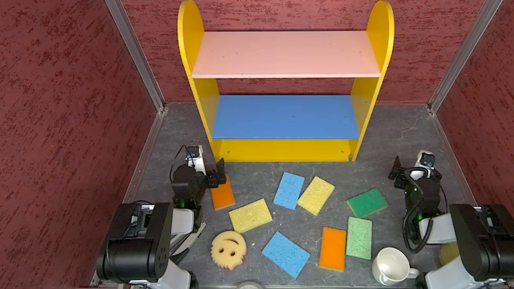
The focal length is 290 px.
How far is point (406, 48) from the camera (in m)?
1.059
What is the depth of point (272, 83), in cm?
118.4
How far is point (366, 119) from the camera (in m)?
0.877
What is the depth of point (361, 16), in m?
0.955
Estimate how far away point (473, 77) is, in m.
1.034
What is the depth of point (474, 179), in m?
1.023
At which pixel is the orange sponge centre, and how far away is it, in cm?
(333, 245), 85.0 cm
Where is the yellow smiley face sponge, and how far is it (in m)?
(230, 244), 0.827 m
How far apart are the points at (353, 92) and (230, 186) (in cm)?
55.9
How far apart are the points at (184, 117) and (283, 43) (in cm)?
58.3
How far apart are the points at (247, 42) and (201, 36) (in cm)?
14.2
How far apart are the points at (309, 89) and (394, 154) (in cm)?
42.8
